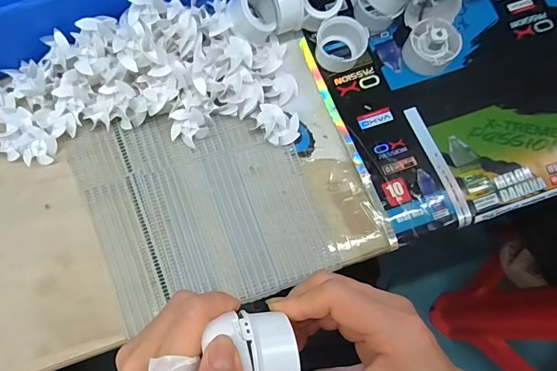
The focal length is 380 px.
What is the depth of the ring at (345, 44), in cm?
41.9
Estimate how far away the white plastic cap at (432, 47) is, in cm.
41.9
